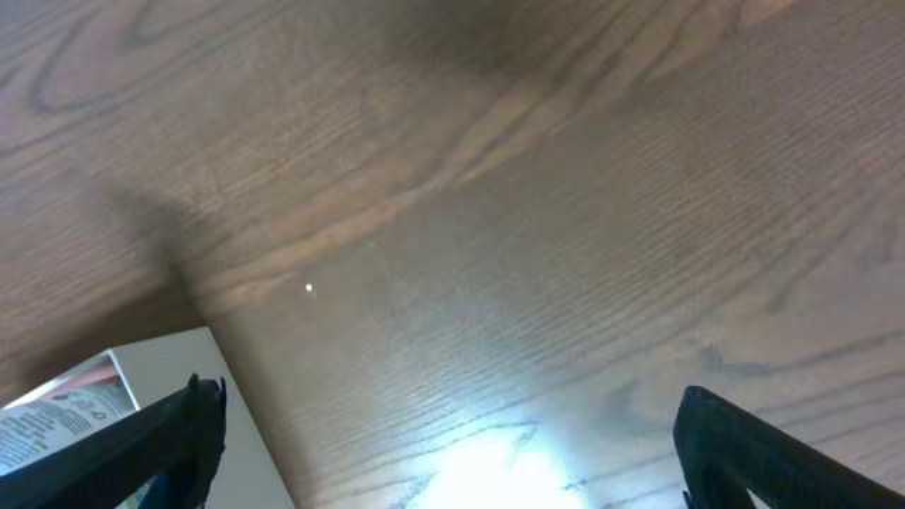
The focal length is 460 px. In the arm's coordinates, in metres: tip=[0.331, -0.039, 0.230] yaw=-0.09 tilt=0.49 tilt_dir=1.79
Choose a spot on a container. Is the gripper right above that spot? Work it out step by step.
Container: pixel (243, 416)
Spot straight below the gripper: (503, 314)
Offset right in the image ≈ -0.197 m
Offset up in the image ≈ -0.083 m
Image right, in the arm's axes = (cos(yaw), sin(yaw)) = (cos(-0.09), sin(-0.09)) = (0.996, -0.090)
Image up, in the arm's axes = (-sin(yaw), cos(yaw)) = (0.090, 0.996)
Move = offset right × image right + offset up × image up = -0.197 × (0.996, -0.090) + (-0.083) × (0.090, 0.996) = (-0.204, -0.065) m
New position = tip + move = (0.331, -0.039) + (-0.204, -0.065) = (0.127, -0.104) m
Distance to move = √((-0.204)² + (-0.065)²) = 0.214 m
Lined up (within 0.02 m)? 0.214 ≥ 0.02, so no
